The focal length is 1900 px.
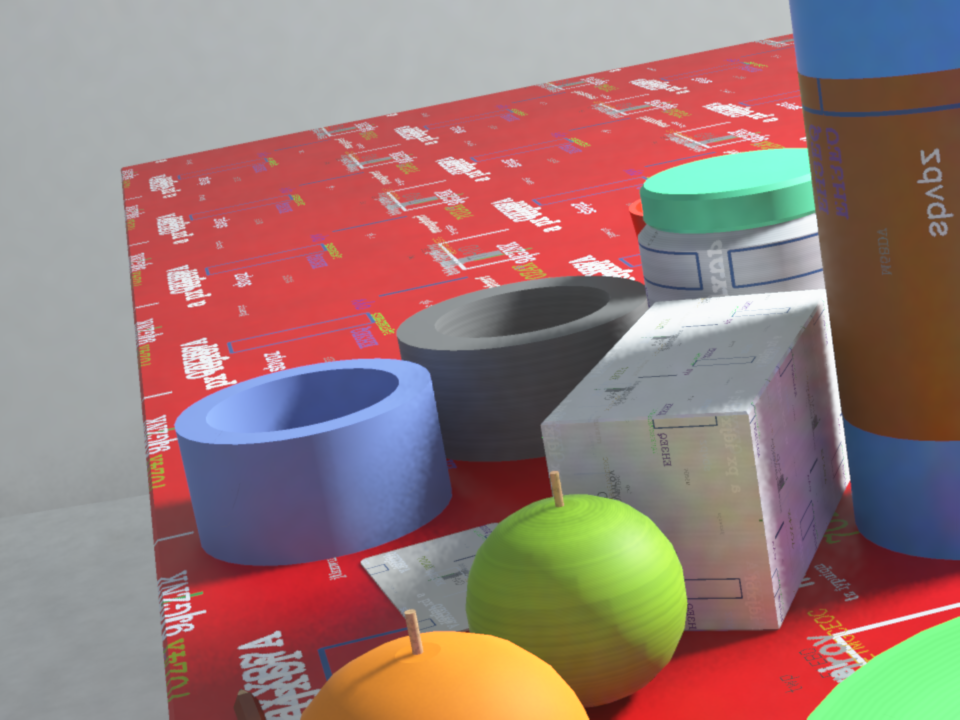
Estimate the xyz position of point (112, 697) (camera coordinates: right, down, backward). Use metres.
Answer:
(-0.495, 0.455, -2.555)

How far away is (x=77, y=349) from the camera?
3.323 meters

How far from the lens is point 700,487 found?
0.566 m

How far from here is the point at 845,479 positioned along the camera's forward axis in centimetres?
67.5

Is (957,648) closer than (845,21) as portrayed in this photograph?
Yes

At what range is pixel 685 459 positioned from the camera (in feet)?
1.854

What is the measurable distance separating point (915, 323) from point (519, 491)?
20.2cm

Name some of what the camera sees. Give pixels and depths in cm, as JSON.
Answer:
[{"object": "box", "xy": [717, 444], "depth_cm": 56.0}]

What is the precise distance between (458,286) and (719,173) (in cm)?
38.4

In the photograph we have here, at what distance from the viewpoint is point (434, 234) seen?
124.5cm

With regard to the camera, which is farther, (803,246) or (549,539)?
(803,246)

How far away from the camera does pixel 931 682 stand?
0.494 metres

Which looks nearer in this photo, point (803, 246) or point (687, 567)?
point (687, 567)

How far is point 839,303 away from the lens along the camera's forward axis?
0.606 meters

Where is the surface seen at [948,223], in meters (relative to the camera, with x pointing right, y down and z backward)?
(0.140, -0.041, -0.568)

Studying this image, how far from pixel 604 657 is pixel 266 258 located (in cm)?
78.2

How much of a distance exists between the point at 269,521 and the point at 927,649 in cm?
27.4

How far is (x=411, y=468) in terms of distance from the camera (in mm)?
709
